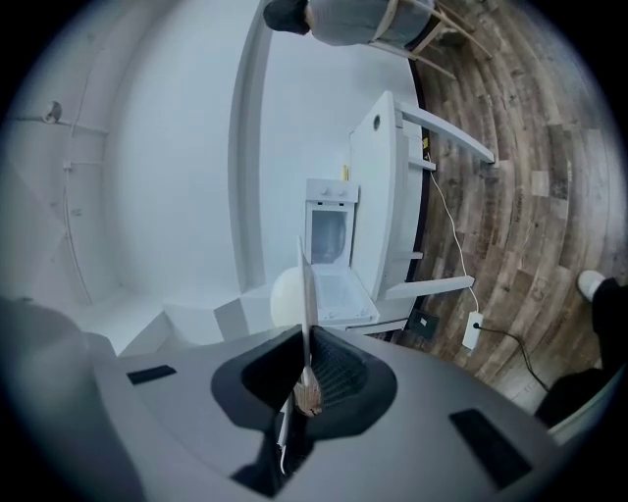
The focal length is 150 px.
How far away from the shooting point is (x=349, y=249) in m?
0.777

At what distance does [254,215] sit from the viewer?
1003mm

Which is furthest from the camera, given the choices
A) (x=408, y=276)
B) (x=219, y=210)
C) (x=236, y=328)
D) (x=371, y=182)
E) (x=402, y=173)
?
(x=408, y=276)

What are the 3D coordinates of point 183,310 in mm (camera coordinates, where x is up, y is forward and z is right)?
(-428, 820, -947)

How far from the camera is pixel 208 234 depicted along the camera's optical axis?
86.0 centimetres

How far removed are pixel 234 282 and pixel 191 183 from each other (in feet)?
2.411

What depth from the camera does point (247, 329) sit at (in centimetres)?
108.2

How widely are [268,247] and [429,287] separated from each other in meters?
1.041

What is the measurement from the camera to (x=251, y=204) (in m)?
0.979

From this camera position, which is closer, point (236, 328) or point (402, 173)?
point (402, 173)

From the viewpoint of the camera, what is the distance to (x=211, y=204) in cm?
80.5

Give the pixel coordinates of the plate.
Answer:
(306, 285)

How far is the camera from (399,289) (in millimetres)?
591

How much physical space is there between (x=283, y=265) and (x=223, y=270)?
1.442ft

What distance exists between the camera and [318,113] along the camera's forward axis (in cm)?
81.4

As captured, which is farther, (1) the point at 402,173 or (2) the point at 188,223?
(2) the point at 188,223

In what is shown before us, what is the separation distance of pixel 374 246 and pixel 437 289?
0.452 meters

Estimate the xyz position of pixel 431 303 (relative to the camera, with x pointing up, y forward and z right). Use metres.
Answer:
(-0.432, 0.998, 0.962)
